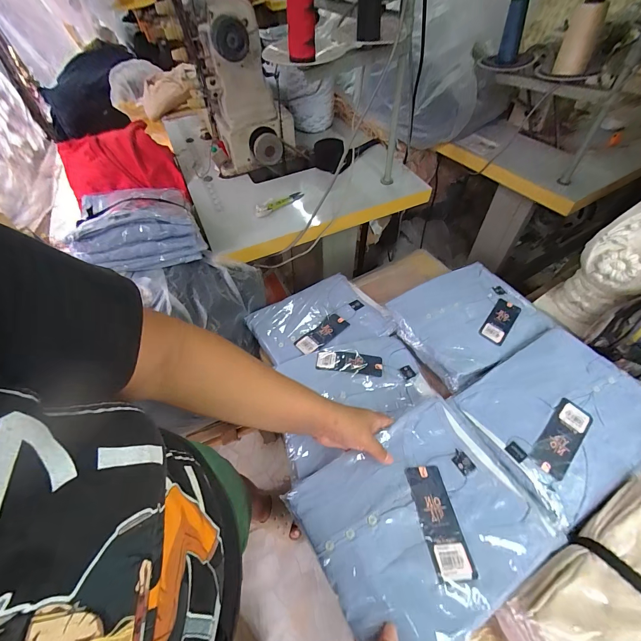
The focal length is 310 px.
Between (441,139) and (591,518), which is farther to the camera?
(441,139)

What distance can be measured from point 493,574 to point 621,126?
3.761 feet

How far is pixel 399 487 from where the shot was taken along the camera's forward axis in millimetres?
398

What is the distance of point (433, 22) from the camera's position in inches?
26.59

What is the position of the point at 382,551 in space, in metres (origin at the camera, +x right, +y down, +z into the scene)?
(0.069, 0.258, 0.350)

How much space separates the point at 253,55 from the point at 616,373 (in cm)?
88.0

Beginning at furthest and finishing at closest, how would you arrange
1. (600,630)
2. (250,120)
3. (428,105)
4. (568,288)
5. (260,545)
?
1. (260,545)
2. (428,105)
3. (250,120)
4. (568,288)
5. (600,630)

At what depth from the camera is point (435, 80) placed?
787 mm

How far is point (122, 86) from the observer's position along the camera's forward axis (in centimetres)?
128.8

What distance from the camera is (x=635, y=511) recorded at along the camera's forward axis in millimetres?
382

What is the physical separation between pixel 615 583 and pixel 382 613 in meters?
0.261

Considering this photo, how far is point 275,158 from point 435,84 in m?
0.449

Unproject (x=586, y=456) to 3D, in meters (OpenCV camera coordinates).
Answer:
(0.374, 0.191, 0.442)

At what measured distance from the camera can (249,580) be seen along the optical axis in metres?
0.911

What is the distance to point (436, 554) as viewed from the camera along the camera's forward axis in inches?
13.82

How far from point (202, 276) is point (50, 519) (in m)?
0.521

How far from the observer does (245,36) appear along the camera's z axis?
0.574m

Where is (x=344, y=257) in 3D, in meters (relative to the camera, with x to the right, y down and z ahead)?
(0.077, -0.200, 0.999)

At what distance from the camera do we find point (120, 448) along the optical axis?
18.6 cm

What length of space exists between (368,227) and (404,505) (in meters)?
1.062

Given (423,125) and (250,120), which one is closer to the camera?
(250,120)

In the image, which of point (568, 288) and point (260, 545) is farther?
point (260, 545)

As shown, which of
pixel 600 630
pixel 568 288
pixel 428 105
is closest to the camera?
pixel 600 630
